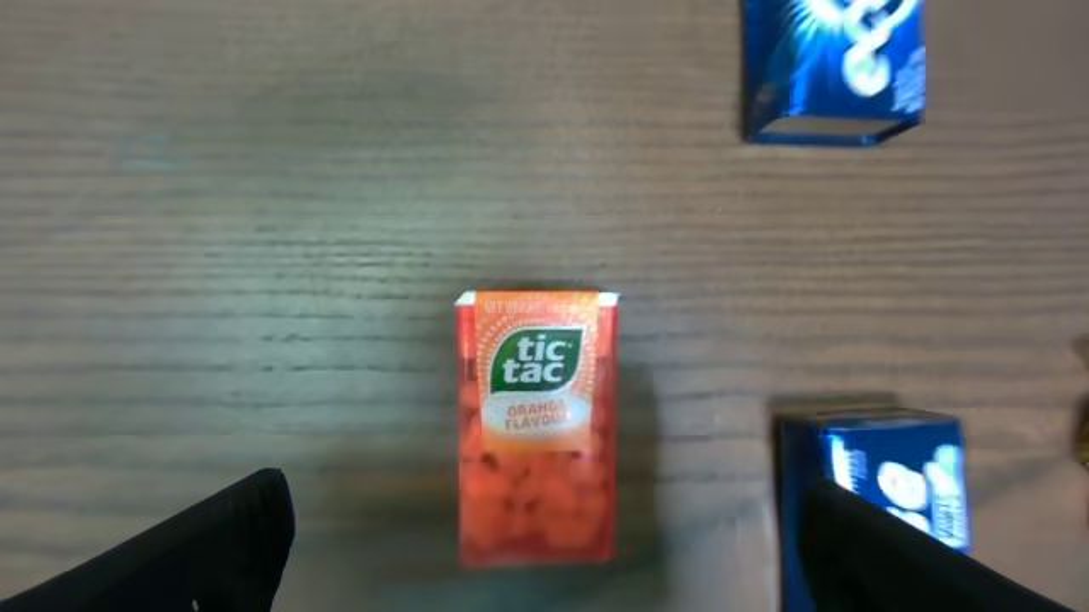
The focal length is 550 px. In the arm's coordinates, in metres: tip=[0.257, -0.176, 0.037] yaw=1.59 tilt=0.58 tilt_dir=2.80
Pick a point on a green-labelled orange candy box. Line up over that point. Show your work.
Green-labelled orange candy box: pixel (536, 427)
Going straight down, the gripper lands at: (515, 477)
Gap right in the image ~ 0.005 m
Gap up in the image ~ 0.011 m
Image right, in the arm's axes = (cos(yaw), sin(yaw)) = (cos(1.59), sin(1.59)) = (-0.019, 1.000)
Image up, in the arm's axes = (-sin(yaw), cos(yaw)) = (-1.000, -0.019)
Move = gap right * image right + gap up * image up = 0.005 * (-0.019, 1.000) + 0.011 * (-1.000, -0.019) = (-0.011, 0.005) m
Goal = tip + move = (0.257, -0.176) + (-0.011, 0.005) = (0.246, -0.171) m
Length of the move = sqrt((-0.011)**2 + 0.005**2) = 0.012 m
Lined up before moving (within 0.02 m)? 0.012 < 0.02, so yes
